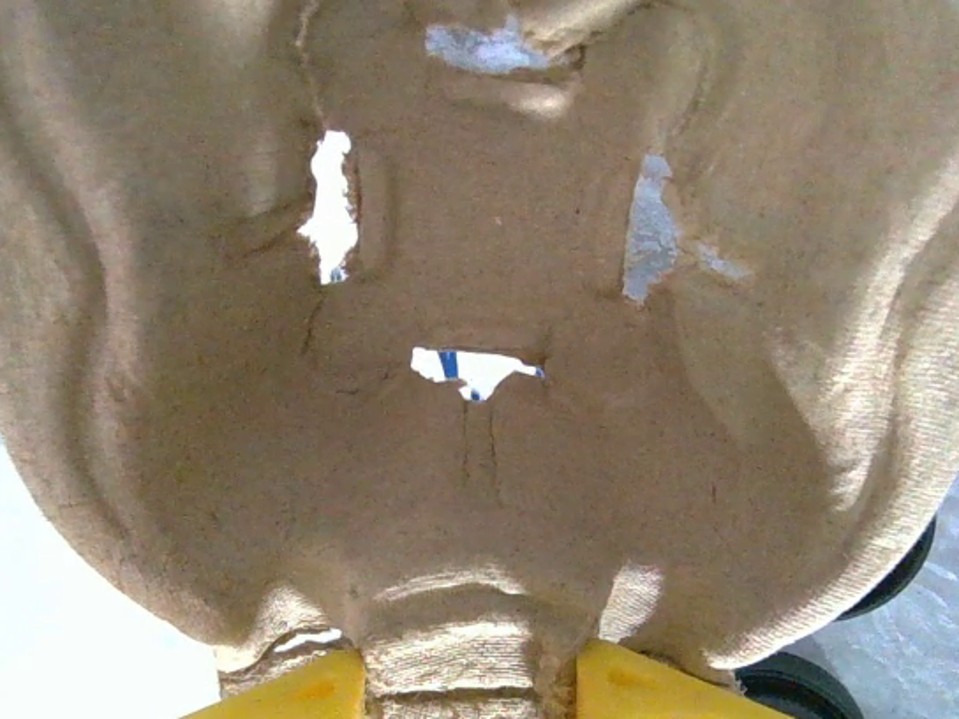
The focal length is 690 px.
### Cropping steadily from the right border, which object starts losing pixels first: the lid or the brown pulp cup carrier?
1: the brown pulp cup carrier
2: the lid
2

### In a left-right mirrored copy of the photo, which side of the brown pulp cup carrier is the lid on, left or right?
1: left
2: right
1

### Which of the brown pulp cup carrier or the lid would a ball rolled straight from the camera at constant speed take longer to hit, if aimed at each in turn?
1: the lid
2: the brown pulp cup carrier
1

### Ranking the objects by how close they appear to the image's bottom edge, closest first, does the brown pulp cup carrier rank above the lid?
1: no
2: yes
1

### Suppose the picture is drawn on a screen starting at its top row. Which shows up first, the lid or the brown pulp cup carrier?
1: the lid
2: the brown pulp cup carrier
2

